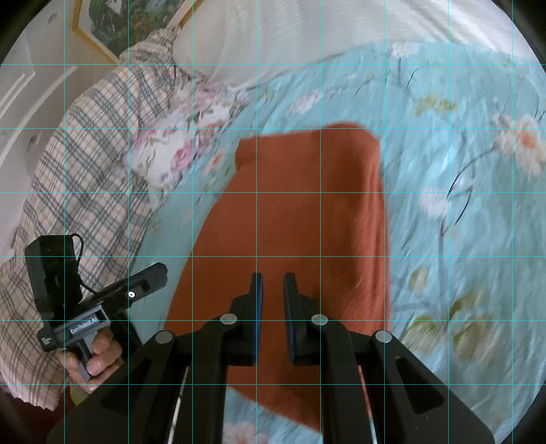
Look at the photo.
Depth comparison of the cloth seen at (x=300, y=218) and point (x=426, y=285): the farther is the cloth seen at (x=300, y=218).
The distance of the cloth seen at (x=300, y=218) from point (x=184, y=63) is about 0.709 metres.
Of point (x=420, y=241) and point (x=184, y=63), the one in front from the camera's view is point (x=420, y=241).
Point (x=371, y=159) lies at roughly 0.162 metres from the camera.
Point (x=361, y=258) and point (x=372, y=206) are 0.044 metres apart.
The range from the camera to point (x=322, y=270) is 0.143 metres.
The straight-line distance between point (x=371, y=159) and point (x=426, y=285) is 0.113 metres.
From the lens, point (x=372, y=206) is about 0.145 metres away.
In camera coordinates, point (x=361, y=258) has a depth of 0.127 metres.
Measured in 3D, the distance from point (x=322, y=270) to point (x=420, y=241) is 0.088 metres.
